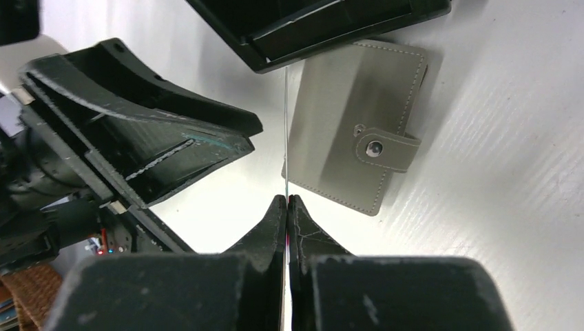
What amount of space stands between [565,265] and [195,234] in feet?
1.02

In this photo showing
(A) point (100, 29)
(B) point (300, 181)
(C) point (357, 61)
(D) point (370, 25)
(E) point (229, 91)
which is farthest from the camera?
(A) point (100, 29)

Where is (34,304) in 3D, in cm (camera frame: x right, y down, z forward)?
(-49.9, 26.9, 57.7)

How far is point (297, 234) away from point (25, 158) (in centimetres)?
21.1

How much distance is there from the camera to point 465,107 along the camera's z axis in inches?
6.42

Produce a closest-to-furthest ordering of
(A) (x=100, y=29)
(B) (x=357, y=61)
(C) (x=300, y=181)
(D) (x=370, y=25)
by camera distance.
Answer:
(D) (x=370, y=25), (B) (x=357, y=61), (C) (x=300, y=181), (A) (x=100, y=29)

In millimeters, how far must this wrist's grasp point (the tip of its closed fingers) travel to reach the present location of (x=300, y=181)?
68

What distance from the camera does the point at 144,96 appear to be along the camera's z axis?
206 mm

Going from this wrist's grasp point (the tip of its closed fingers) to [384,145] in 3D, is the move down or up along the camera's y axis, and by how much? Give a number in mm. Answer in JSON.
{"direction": "up", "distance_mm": 28}

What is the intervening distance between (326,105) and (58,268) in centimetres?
76.4

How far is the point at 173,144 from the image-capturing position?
18.4 cm

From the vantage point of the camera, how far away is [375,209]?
0.19 metres

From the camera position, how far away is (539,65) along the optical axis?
0.14 meters

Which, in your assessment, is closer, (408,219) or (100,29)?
(408,219)

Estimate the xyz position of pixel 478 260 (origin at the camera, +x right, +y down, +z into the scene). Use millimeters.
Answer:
(112, 56, 176)

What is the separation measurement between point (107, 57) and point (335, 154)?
6.48 inches

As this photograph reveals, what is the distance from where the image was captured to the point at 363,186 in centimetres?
19.1

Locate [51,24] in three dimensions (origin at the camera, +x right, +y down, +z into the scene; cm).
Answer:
(-34.8, -20.6, 42.9)

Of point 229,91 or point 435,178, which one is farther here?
point 229,91

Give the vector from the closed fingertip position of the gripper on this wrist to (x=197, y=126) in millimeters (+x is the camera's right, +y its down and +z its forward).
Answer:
(-54, -41, 29)

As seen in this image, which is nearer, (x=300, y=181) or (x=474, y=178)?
(x=474, y=178)

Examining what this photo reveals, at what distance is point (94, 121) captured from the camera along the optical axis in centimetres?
17.2

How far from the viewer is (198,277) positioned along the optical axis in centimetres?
3.3

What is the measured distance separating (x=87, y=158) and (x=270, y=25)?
13.3 cm

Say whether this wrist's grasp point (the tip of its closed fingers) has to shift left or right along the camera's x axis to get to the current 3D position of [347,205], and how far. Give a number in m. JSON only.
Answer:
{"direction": "right", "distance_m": 0.040}

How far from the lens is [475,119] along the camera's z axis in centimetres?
16.2

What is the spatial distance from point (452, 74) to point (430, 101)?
0.058 ft
